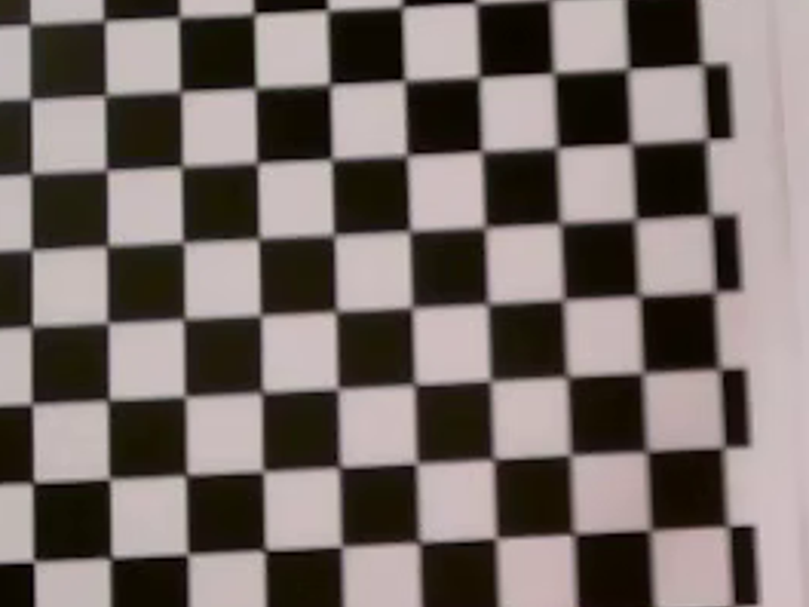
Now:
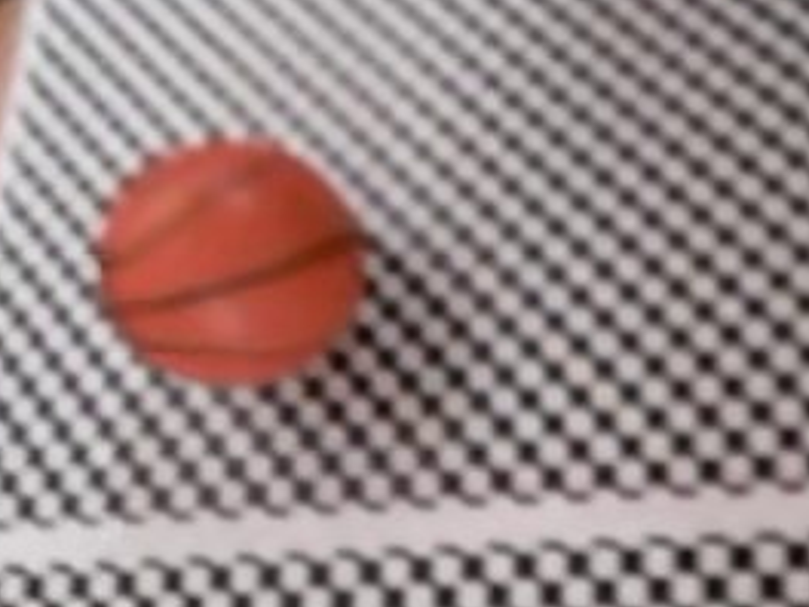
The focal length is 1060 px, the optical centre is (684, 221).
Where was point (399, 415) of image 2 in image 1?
out of view
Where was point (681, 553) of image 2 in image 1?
out of view
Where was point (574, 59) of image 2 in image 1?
out of view
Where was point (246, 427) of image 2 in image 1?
out of view
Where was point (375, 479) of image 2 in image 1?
out of view
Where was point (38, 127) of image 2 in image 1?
out of view
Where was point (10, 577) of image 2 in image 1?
out of view
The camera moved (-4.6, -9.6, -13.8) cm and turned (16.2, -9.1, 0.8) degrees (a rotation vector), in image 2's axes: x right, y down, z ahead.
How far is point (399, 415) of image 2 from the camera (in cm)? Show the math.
Same point in image 1: out of view, so can't triangulate
Depth ≈ 26.8 cm
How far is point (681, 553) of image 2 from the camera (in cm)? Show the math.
Same point in image 1: out of view, so can't triangulate
Depth ≈ 25.2 cm
